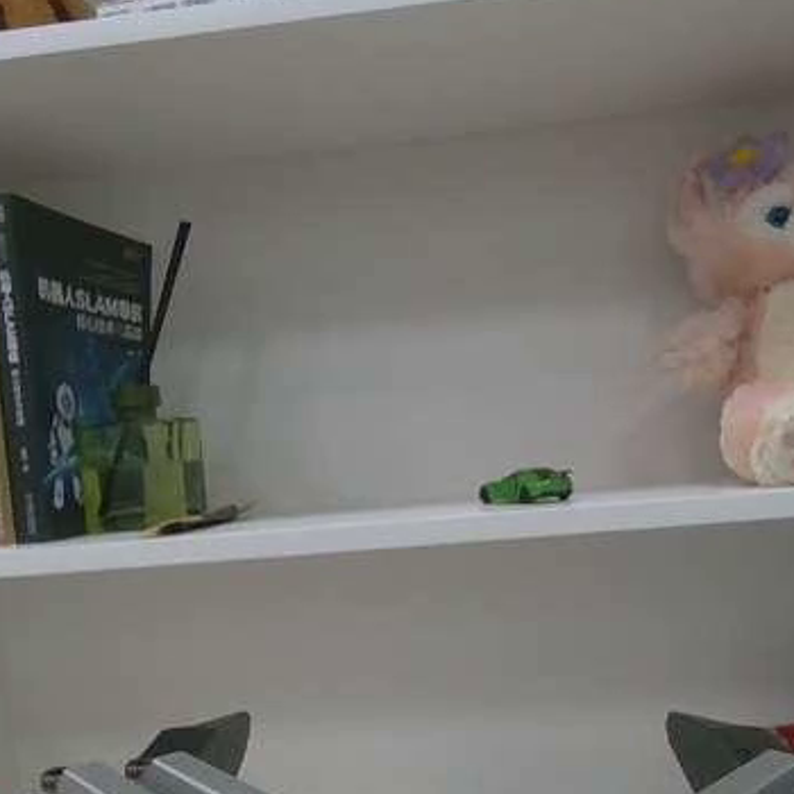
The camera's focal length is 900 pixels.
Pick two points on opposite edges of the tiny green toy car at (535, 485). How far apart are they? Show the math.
Physical size ~ 7.2 cm
Edge pixels: (479, 489), (572, 483)
Size in the image = sqrt((572 - 479)**2 + (489 - 483)**2) = 93 px
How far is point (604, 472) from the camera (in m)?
0.81
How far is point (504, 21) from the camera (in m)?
0.59
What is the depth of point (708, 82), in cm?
72.0
